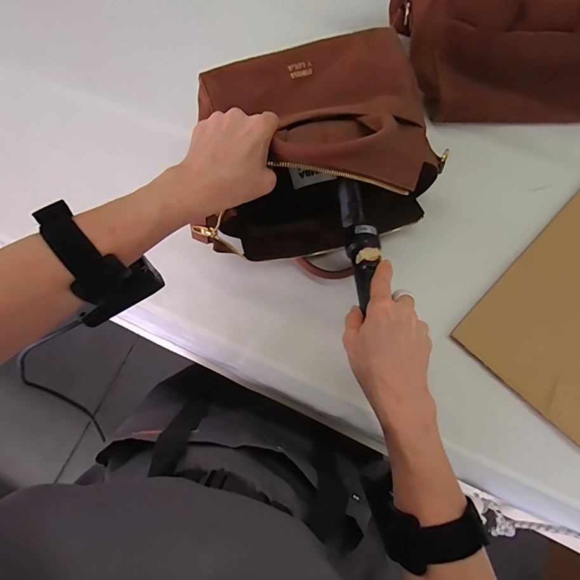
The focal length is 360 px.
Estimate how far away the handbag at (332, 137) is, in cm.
42.0
